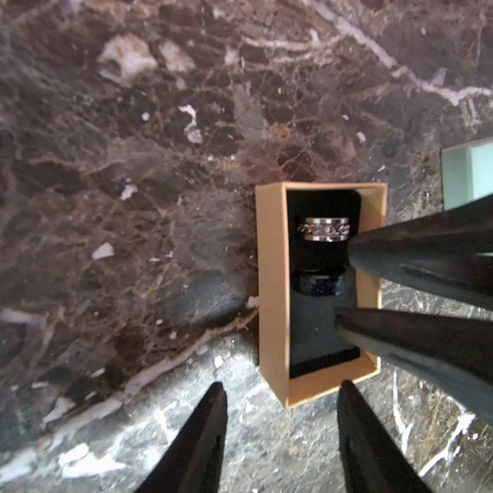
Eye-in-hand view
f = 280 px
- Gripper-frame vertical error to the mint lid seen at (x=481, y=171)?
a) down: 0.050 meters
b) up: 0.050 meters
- b
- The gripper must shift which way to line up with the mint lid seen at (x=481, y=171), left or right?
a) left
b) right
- b
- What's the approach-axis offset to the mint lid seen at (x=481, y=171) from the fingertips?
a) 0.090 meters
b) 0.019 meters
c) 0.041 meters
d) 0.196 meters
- a
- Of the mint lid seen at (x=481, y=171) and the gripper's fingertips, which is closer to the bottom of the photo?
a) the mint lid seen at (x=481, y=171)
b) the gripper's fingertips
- b
